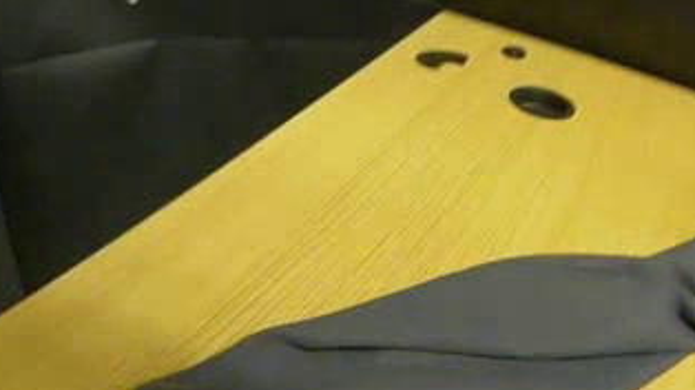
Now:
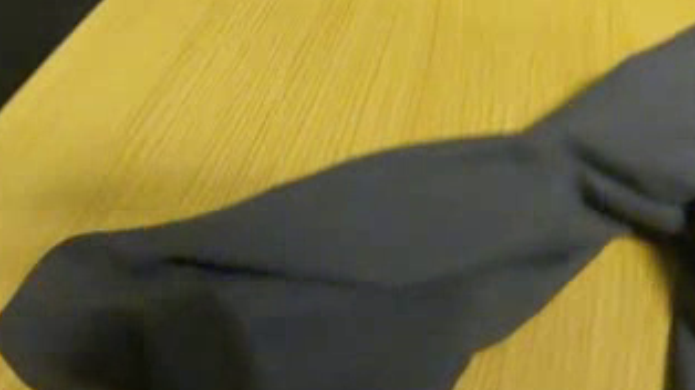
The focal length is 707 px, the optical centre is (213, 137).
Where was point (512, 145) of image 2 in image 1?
[632, 266]
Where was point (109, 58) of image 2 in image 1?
[320, 144]
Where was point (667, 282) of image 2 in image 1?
out of view
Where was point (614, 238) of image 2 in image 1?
out of view
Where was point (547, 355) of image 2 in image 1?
out of view
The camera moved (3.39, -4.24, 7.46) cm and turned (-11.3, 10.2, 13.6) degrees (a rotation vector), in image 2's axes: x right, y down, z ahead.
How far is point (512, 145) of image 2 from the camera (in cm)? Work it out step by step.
Match in image 1: (632, 266)
Lens distortion: too large to triangulate
Depth ~ 29.4 cm
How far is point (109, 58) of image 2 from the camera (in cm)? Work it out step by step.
Match in image 1: (320, 144)
Lens distortion: too large to triangulate
Depth ~ 37.7 cm
